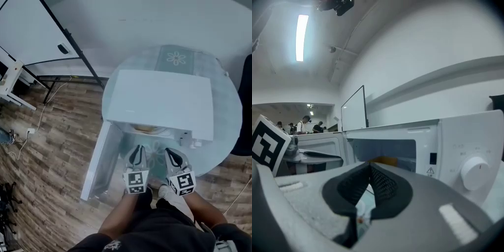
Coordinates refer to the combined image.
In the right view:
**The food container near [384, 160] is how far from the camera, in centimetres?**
37.8 centimetres

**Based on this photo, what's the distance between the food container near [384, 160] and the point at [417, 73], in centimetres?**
90.0 centimetres

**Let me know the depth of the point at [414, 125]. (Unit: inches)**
5.4 inches

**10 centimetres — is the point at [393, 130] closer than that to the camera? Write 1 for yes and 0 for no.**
0

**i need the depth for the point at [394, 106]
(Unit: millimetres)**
1099 millimetres

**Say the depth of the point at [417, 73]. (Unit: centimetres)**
66.6 centimetres

